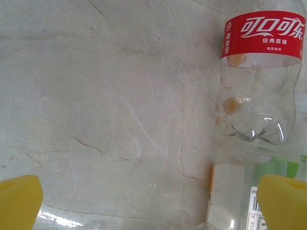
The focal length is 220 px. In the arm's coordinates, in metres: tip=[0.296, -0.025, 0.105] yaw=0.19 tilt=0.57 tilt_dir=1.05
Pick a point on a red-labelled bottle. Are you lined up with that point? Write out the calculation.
Red-labelled bottle: pixel (260, 76)
Spot straight below the gripper: (106, 145)
Offset right in the picture ≈ 0.108 m
Offset up in the picture ≈ 0.053 m
Picture right, in the arm's axes = (cos(yaw), sin(yaw)) = (cos(0.19), sin(0.19)) = (0.982, 0.189)
Picture up, in the arm's axes = (-sin(yaw), cos(yaw)) = (-0.189, 0.982)
Move = offset right × picture right + offset up × picture up = 0.108 × (0.982, 0.189) + 0.053 × (-0.189, 0.982) = (0.096, 0.072) m
Goal = tip + move = (0.296, -0.025) + (0.096, 0.072) = (0.392, 0.047) m
Length of the move = √(0.096² + 0.072²) = 0.120 m
Lined up (within 0.02 m)? 0.120 ≥ 0.02, so no
